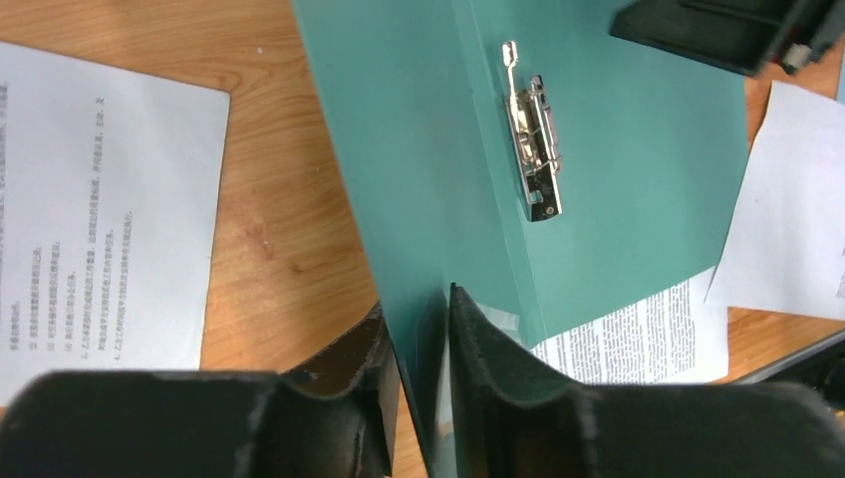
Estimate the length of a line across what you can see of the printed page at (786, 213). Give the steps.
Real span ≈ 21.8 cm
Endpoints: (775, 310), (802, 89)
Span in the image = √((802 − 775)² + (310 − 89)²) = 223 px
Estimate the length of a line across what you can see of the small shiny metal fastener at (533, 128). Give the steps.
Real span ≈ 3.1 cm
Endpoints: (512, 133), (553, 125)
Span in the image = √((553 − 512)² + (133 − 125)²) = 42 px
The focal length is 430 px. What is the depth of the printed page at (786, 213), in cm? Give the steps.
Depth = focal length × real span / span in the image = 430 × 21.8 / 223 = 42.0 cm
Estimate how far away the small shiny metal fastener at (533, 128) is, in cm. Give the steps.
Depth = focal length × real span / span in the image = 430 × 3.1 / 42 = 31.7 cm
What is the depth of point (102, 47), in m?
0.237
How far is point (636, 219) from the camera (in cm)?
36.6
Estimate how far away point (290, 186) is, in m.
0.281
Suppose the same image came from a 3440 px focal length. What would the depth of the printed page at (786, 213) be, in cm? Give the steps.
Depth = focal length × real span / span in the image = 3440 × 21.8 / 223 = 336.3 cm
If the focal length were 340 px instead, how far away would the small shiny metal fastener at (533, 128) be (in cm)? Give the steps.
Depth = focal length × real span / span in the image = 340 × 3.1 / 42 = 25.1 cm
